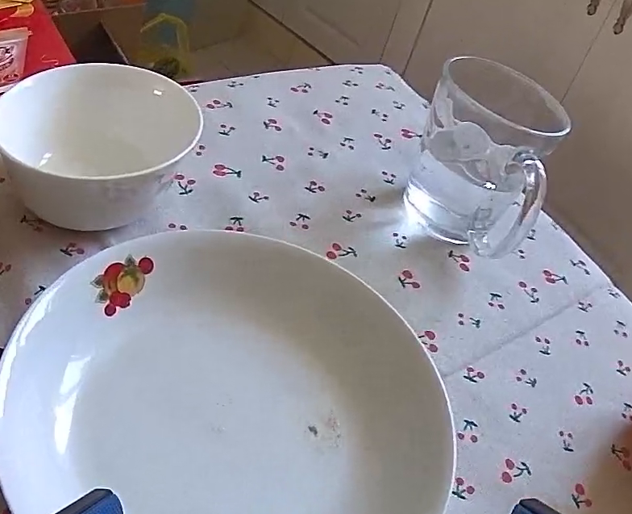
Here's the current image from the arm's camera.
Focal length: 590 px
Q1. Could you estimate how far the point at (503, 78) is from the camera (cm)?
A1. 36.2 centimeters

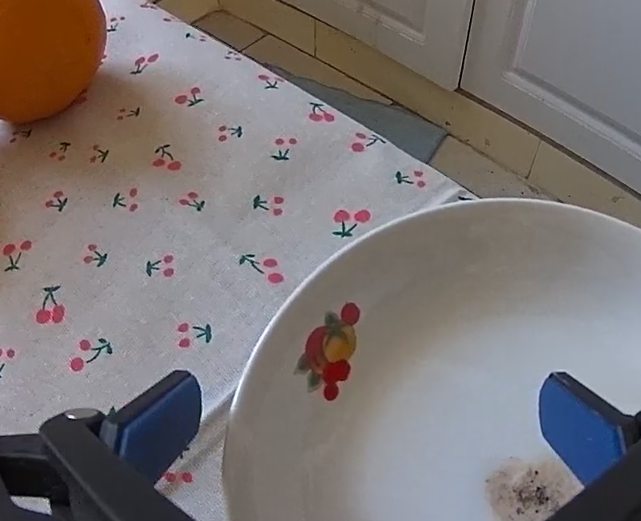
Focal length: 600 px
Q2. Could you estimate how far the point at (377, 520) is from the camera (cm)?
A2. 17.2 centimeters

